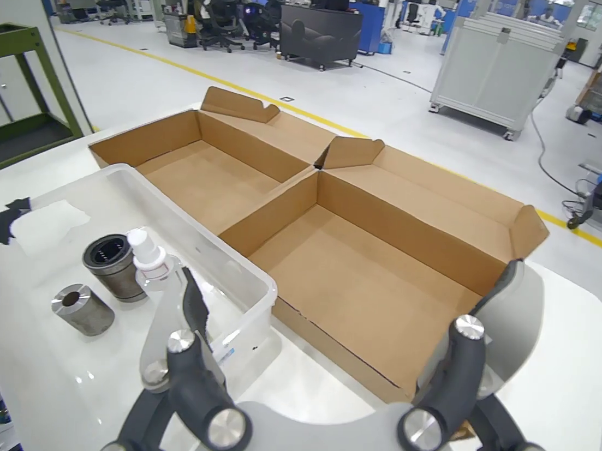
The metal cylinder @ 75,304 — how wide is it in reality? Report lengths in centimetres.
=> around 4 centimetres
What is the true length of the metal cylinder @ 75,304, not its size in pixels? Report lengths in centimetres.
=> around 6 centimetres
